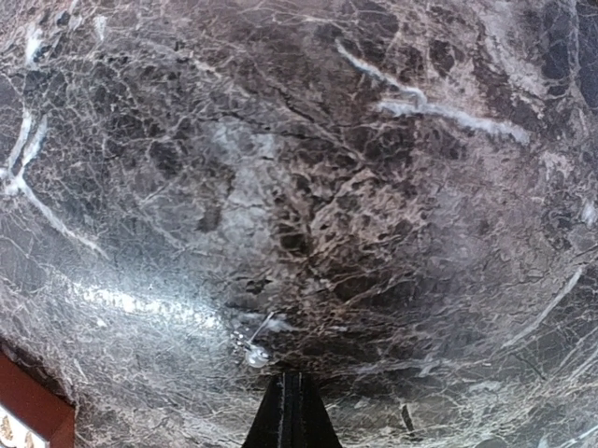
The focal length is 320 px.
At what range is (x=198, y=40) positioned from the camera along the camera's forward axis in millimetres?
71

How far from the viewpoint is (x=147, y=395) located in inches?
3.97

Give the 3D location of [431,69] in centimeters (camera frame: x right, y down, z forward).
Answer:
(3.6, -4.0, 7.0)

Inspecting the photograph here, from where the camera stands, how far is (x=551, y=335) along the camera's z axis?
8.8cm

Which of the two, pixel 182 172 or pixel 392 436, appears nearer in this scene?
pixel 182 172

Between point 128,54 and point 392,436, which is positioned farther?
point 392,436

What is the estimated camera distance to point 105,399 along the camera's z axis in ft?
0.340

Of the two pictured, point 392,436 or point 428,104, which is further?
point 392,436

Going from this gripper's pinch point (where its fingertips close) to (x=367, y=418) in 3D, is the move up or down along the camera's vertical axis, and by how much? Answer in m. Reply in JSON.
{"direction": "down", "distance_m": 0.017}

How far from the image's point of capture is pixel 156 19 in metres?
0.070

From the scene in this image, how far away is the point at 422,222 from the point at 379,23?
53 millimetres

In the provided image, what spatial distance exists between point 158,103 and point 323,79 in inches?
1.71

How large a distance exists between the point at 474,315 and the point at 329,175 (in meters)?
0.063

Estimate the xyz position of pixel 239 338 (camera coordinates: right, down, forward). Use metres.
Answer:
(-0.015, 0.034, 0.091)

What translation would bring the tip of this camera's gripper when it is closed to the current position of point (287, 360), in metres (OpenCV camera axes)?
(-0.001, -0.010, -0.001)

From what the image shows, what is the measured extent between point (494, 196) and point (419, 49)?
45mm

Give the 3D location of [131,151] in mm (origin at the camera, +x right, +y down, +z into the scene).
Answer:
(-44, -20, 79)

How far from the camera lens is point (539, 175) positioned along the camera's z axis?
0.075 meters

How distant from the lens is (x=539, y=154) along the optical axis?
73 mm

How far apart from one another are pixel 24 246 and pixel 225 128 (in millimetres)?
88

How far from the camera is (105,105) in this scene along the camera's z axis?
7.6 cm

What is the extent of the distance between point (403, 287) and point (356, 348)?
2.4cm

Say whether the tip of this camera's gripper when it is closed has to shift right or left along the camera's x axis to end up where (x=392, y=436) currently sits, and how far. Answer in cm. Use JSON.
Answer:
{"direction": "right", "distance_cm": 3.9}

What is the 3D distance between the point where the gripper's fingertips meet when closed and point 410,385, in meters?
0.040

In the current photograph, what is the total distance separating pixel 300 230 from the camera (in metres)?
0.082
